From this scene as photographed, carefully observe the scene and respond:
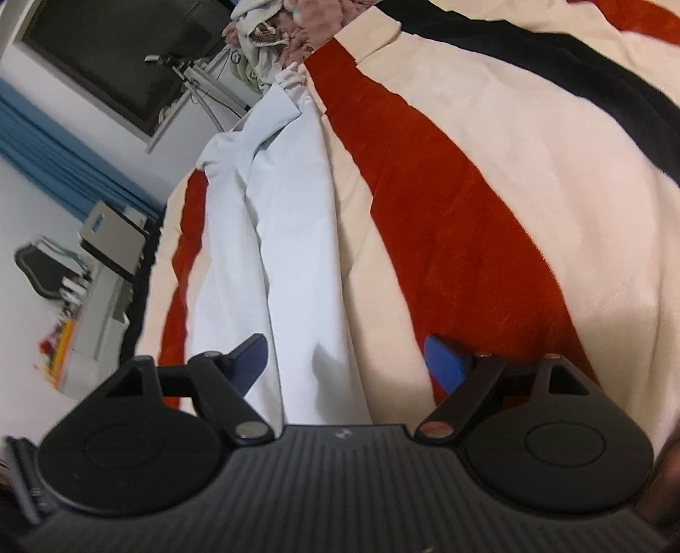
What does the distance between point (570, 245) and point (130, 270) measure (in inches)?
63.31

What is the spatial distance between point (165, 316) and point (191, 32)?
1720mm

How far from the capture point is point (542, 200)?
0.16 meters

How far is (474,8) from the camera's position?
0.32m

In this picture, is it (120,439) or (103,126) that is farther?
(103,126)

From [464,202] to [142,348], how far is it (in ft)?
1.72

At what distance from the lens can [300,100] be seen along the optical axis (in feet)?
1.55

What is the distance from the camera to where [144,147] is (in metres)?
1.58

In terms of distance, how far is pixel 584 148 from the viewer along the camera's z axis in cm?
14.6

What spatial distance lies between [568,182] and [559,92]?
0.309ft

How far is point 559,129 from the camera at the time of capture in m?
0.16

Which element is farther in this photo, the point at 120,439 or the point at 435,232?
the point at 435,232

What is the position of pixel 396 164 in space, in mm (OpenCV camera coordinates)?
(43, -84, 254)

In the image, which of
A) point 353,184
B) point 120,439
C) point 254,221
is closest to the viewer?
point 120,439

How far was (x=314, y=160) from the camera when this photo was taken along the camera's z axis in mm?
320

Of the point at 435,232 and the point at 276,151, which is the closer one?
the point at 435,232

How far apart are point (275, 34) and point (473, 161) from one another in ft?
3.81

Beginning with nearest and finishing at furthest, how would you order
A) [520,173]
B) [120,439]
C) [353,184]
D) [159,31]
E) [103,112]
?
[120,439]
[520,173]
[353,184]
[159,31]
[103,112]

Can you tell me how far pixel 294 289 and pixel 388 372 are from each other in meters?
0.10

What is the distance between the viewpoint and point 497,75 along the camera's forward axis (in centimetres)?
23.2

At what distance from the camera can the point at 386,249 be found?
216 millimetres

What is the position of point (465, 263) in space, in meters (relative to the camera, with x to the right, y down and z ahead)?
(0.070, -0.001, 0.175)

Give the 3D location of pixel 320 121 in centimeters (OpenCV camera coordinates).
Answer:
(-3.2, -18.5, 37.9)
